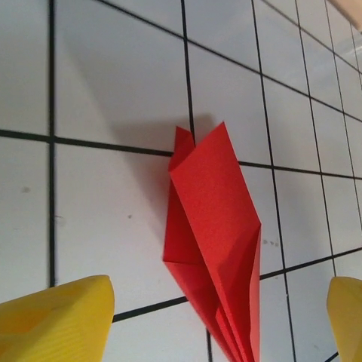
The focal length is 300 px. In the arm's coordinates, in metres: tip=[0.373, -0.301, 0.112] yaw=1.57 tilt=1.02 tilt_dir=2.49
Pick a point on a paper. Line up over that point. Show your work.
Paper: pixel (213, 218)
Where the gripper would land: (91, 281)
Gap right in the image ≈ 0.065 m
Gap up in the image ≈ 0.038 m
Image right, in the arm's axes = (cos(yaw), sin(yaw)) = (cos(1.57), sin(1.57)) = (0.001, 1.000)
Image up, in the arm's axes = (-sin(yaw), cos(yaw)) = (-1.000, 0.001)
Move = gap right × image right + gap up × image up = 0.065 × (0.001, 1.000) + 0.038 × (-1.000, 0.001) = (-0.038, 0.065) m
Goal = tip + move = (0.373, -0.301) + (-0.038, 0.065) = (0.335, -0.236) m
Distance to move = √((-0.038)² + 0.065²) = 0.075 m
Already lined up (within 0.02 m)? 0.075 ≥ 0.02, so no
